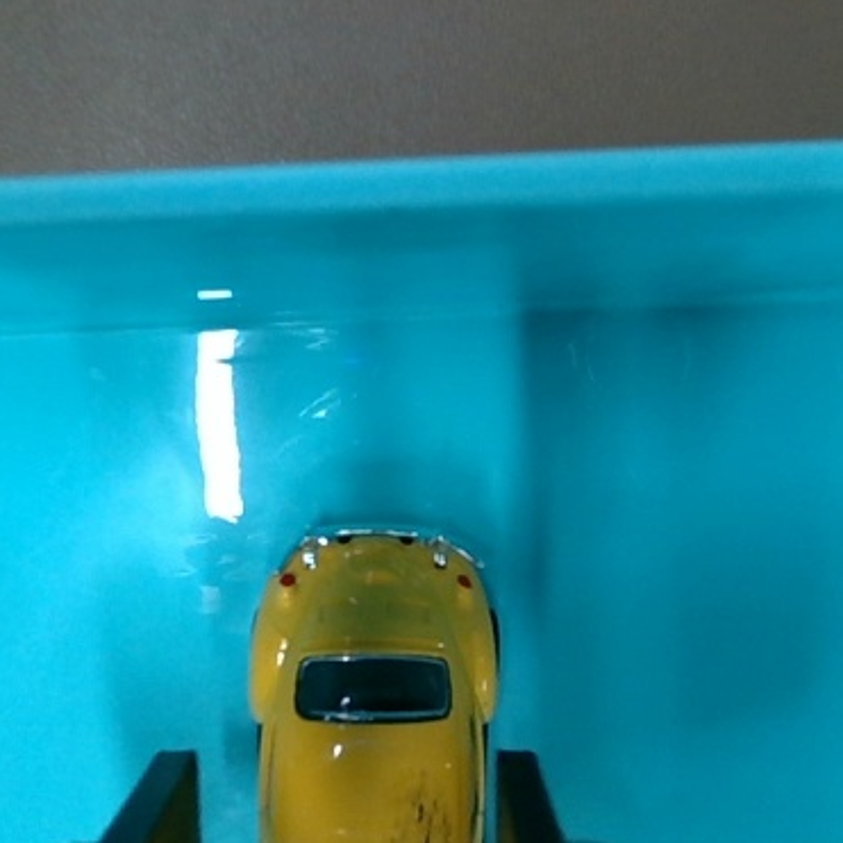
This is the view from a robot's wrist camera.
Q1. Determine the lateral and vertical displacement of the end effector required to align it with the yellow beetle car at <371, 780> in the gripper frame. (in centimeters)
A1. 0.6 cm right and 1.4 cm up in the gripper's own frame.

